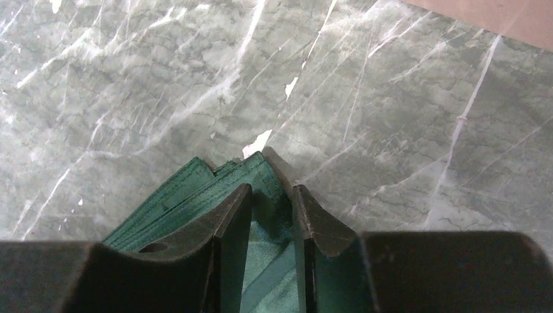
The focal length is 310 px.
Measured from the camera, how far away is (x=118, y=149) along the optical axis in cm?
19.6

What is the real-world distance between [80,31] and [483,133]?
0.786 ft

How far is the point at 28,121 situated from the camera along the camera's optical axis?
0.226 metres

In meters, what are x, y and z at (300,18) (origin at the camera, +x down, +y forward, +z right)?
(-0.067, 0.148, 0.012)

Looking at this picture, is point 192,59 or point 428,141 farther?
point 192,59

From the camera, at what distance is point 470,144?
125mm

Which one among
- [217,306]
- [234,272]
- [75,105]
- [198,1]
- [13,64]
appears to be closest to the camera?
[217,306]

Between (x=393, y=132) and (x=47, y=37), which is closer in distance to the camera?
(x=393, y=132)

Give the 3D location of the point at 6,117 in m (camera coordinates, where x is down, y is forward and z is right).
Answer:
(-0.029, 0.235, -0.205)

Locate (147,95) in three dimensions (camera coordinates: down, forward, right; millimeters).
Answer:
(-36, 185, -77)

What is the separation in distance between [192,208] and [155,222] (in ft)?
0.093

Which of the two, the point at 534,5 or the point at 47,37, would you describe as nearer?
the point at 534,5

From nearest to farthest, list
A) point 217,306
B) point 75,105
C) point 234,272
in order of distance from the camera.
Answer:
point 217,306
point 234,272
point 75,105

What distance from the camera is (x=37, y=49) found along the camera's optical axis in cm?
21.8

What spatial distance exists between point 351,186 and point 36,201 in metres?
0.229

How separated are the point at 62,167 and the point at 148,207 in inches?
3.22

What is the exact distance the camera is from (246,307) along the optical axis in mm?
168

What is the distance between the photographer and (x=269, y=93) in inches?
6.17

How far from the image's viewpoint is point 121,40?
7.48 inches

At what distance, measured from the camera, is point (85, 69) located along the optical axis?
0.664ft

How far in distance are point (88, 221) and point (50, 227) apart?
0.129 feet

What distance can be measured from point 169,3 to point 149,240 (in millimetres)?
140

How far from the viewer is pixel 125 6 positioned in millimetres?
187
